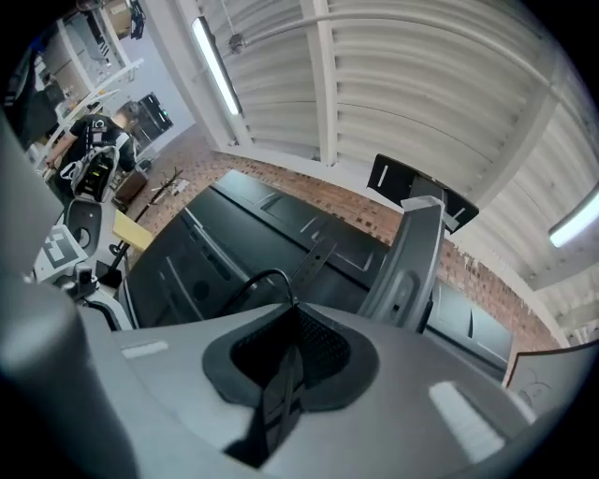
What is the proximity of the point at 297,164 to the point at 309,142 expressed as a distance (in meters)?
0.351

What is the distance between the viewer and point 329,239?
0.962 ft

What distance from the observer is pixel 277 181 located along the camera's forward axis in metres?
1.385

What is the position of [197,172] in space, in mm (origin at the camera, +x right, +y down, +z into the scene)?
(-1621, -1027, 1877)

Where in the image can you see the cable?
[249, 283]

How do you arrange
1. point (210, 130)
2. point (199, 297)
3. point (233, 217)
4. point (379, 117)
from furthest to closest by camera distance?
point (210, 130)
point (379, 117)
point (233, 217)
point (199, 297)

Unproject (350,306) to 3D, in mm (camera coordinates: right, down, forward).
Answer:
(91, 121, 222)

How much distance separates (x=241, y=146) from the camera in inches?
78.93

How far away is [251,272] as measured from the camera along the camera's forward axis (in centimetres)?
18.7

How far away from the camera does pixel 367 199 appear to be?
1.122 metres

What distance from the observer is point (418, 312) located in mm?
118

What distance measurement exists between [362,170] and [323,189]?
573 millimetres

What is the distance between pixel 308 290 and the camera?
24.5cm

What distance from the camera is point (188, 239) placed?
212mm

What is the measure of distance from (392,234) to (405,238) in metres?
0.956

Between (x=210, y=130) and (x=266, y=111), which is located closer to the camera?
(x=266, y=111)

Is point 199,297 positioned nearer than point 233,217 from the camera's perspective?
Yes

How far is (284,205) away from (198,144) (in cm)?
386.6
